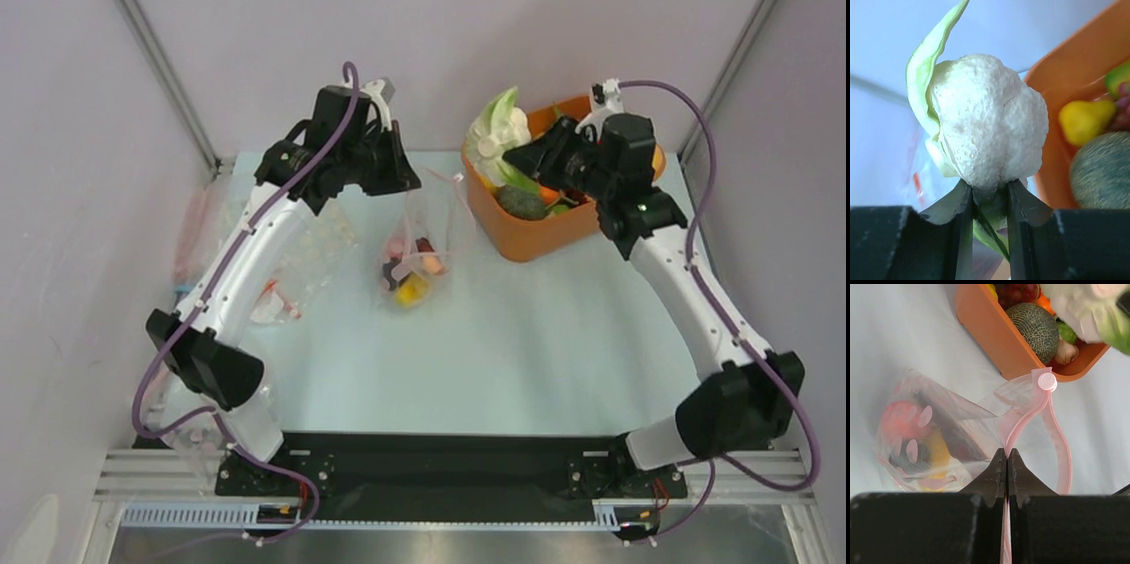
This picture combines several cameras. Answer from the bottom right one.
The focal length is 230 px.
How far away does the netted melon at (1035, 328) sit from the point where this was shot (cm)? About 37cm
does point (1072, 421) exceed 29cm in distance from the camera Yes
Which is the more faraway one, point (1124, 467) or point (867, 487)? Point (1124, 467)
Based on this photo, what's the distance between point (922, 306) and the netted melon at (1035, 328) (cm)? About 22cm
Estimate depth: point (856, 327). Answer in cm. About 40cm
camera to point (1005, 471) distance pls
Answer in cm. About 11cm
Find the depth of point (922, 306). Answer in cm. About 44cm
